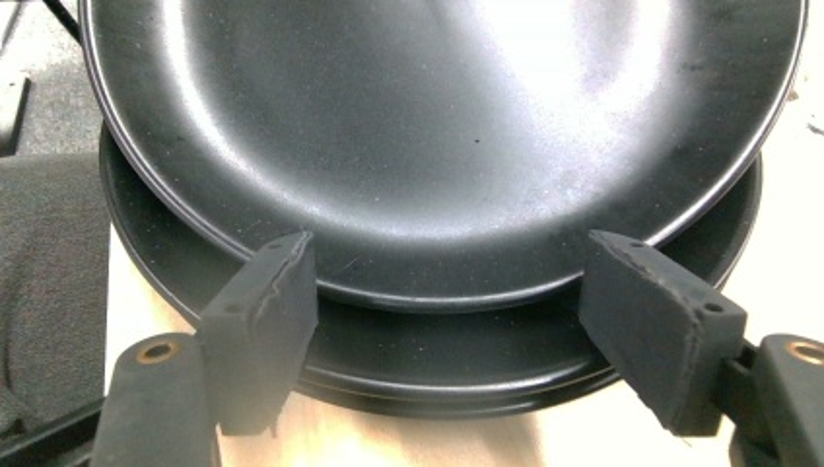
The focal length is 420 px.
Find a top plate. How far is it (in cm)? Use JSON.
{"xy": [444, 131], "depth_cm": 13.6}
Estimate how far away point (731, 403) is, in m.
0.06
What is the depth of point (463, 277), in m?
0.10
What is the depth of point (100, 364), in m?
0.23
